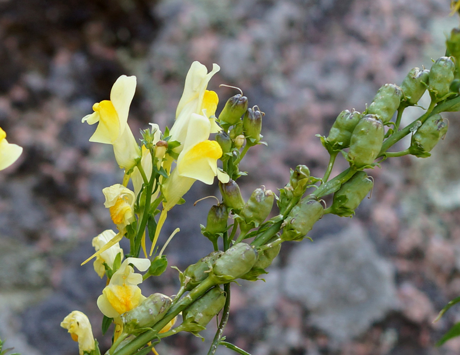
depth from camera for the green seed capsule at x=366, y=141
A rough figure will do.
12 cm

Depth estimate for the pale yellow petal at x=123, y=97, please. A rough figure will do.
13 cm

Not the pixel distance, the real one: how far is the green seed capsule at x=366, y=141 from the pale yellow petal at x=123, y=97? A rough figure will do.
5 cm

